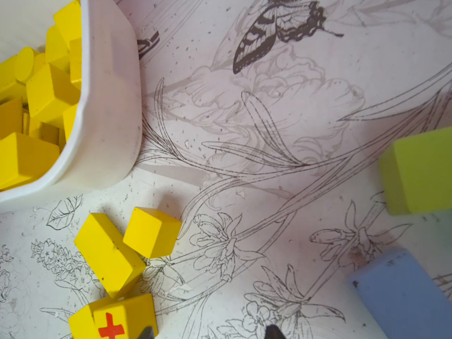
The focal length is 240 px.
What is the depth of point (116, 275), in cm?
17.7
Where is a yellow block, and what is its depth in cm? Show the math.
Location: (116, 264)
Endpoints: (83, 224), (132, 286)
Apparent size = √((132 - 83)² + (286 - 224)²) = 79 px
Real size ≈ 6.2 cm
Distance from the camera = focal length × real size / apparent size = 240 × 6.2 / 79 = 18.8 cm
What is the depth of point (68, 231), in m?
0.224
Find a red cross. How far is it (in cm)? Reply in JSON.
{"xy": [112, 330], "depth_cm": 15.6}
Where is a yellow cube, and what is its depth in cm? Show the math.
Location: (152, 233)
Endpoints: (128, 225), (175, 242)
Apparent size = √((175 - 128)² + (242 - 225)²) = 50 px
Real size ≈ 3.4 cm
Distance from the camera = focal length × real size / apparent size = 240 × 3.4 / 50 = 16.3 cm
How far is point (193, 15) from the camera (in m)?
0.185
